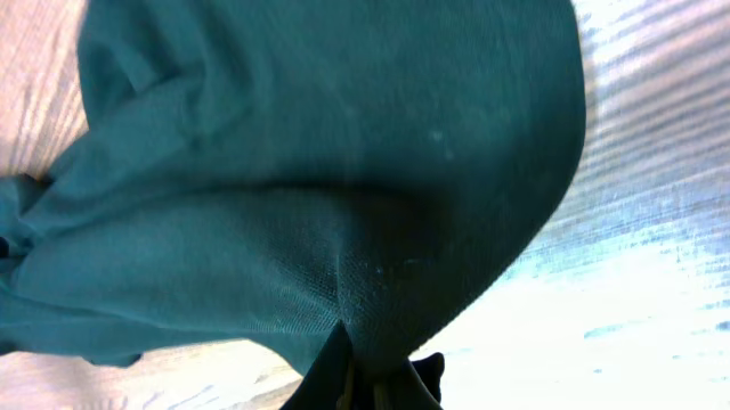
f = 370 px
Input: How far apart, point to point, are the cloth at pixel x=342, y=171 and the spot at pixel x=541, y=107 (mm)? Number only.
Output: 91
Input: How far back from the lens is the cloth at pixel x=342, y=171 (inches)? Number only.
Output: 7.2
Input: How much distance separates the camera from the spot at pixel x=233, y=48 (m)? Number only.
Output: 0.183
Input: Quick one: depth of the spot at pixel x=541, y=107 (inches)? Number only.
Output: 5.5
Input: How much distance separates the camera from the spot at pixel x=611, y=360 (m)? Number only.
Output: 0.161
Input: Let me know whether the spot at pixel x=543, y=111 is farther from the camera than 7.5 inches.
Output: No.
